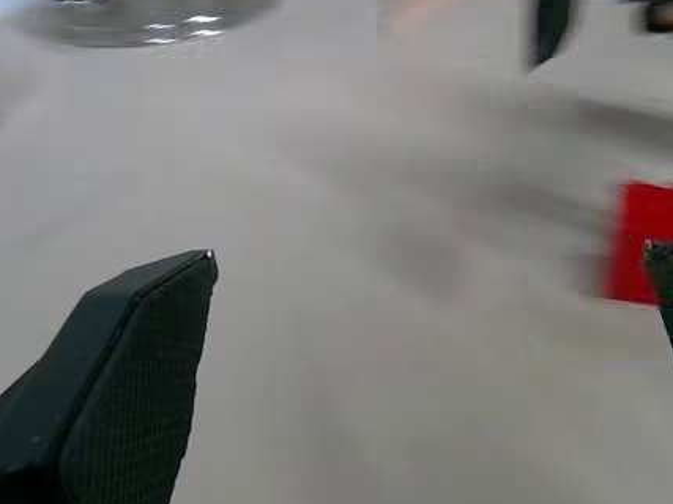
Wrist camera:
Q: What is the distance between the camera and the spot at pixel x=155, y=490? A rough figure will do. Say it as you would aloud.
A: seven centimetres
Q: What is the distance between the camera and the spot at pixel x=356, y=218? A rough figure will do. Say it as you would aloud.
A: thirty centimetres
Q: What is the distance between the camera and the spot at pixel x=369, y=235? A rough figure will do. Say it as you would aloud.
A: twenty-nine centimetres
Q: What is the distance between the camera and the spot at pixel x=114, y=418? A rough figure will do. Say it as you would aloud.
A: seven centimetres
